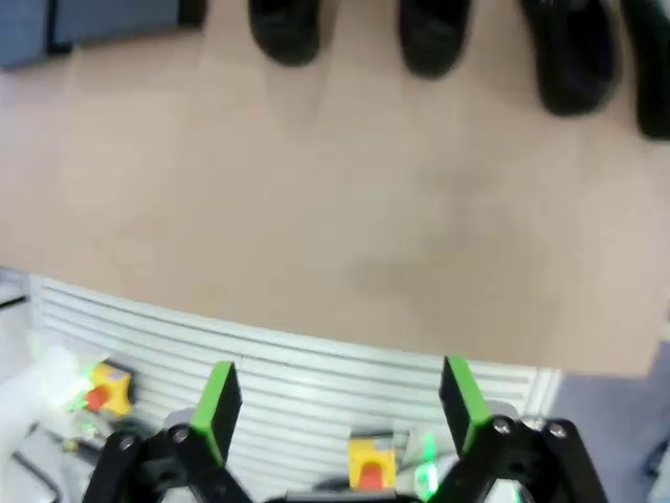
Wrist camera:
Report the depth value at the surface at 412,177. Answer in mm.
390 mm

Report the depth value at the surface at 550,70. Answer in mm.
314 mm

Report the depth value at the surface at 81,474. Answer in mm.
696 mm

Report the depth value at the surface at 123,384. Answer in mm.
589 mm

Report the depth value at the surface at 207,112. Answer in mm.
404 mm

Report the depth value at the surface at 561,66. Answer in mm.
289 mm

